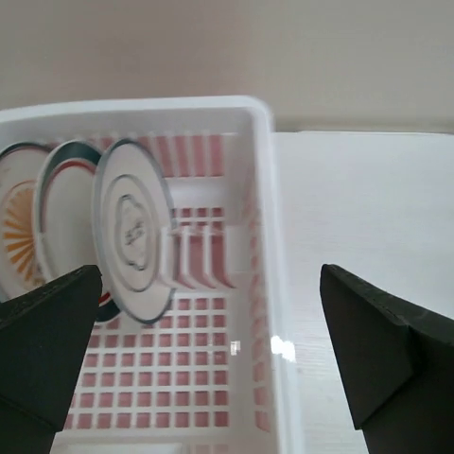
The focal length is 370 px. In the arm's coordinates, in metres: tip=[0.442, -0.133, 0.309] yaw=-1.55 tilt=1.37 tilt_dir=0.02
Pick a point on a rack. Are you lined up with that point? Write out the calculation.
Rack: at (281, 312)
Spot straight below the gripper: (217, 367)
Error right in the picture ≈ 0.050 m
Error up in the picture ≈ 0.022 m
Picture right, in the arm's axes = (cos(yaw), sin(yaw)) = (cos(-1.55), sin(-1.55)) = (0.021, -1.000)
Picture up, in the arm's axes = (-sin(yaw), cos(yaw)) = (1.000, 0.021)
Move = error right · picture right + error up · picture up = 0.050 · (0.021, -1.000) + 0.022 · (1.000, 0.021) = (0.023, -0.050) m
Goal = tip + move = (0.442, -0.133) + (0.023, -0.050) = (0.465, -0.183) m
Distance to move = √(0.023² + (-0.050)²) = 0.055 m
Lined up (within 0.02 m)? 0.055 ≥ 0.02, so no
